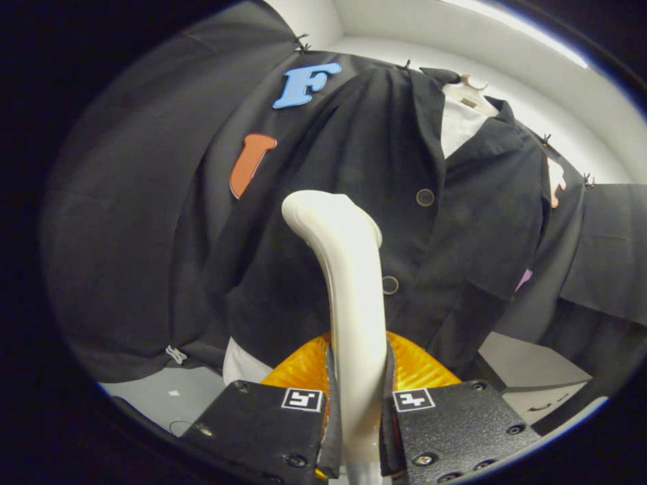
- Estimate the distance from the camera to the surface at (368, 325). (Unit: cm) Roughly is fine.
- Looks like 11 cm.
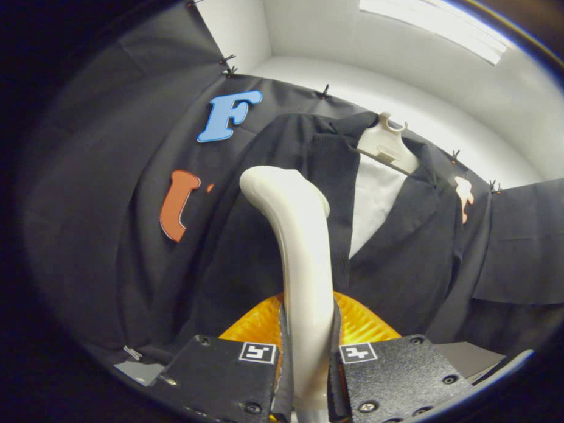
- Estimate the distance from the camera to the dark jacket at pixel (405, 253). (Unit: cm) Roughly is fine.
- Looks like 22 cm.
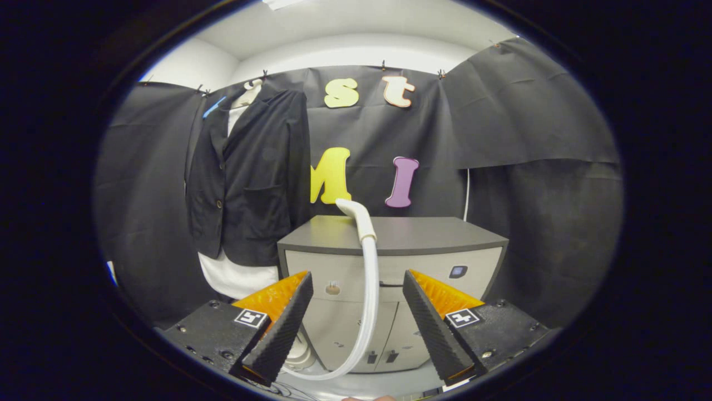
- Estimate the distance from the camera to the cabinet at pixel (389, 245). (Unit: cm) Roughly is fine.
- Looks like 35 cm.
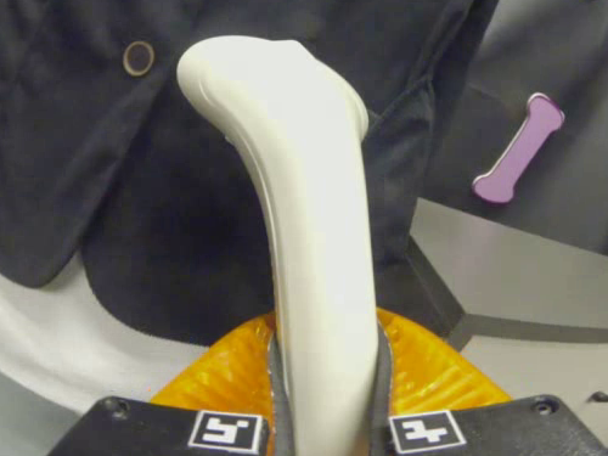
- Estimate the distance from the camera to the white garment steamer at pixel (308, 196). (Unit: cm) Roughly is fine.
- Looks like 12 cm.
